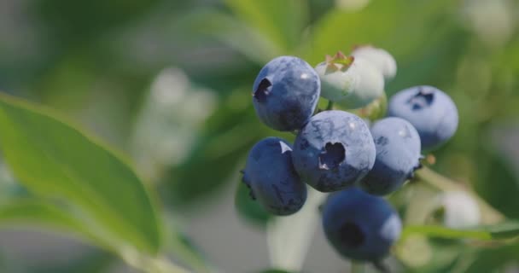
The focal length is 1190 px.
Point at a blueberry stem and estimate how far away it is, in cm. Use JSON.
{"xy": [457, 187], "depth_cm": 28.7}
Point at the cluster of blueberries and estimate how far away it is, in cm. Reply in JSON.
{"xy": [343, 145], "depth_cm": 21.8}
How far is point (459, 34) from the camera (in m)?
0.327
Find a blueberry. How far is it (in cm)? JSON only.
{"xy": [334, 151], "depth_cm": 22.1}
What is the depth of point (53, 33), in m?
0.416
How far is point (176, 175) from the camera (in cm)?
36.4
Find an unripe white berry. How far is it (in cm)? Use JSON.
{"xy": [377, 60], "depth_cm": 24.1}
